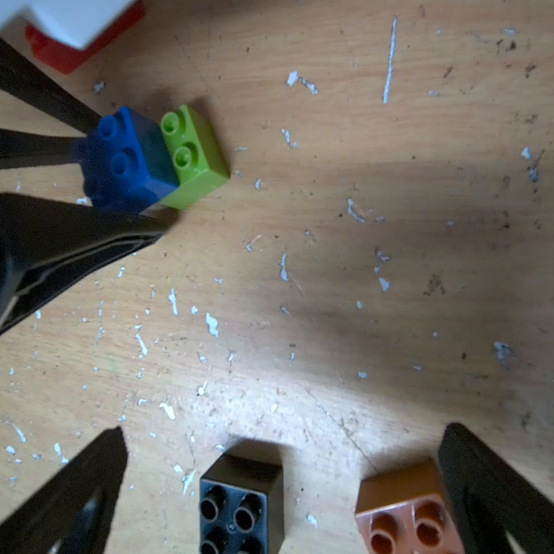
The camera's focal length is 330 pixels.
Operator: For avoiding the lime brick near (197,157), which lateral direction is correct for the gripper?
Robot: Right.
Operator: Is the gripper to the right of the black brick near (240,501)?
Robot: Yes.
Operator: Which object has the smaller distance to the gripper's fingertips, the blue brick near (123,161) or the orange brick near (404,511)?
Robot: The orange brick.
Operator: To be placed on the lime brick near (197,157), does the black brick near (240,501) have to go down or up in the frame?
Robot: Up.
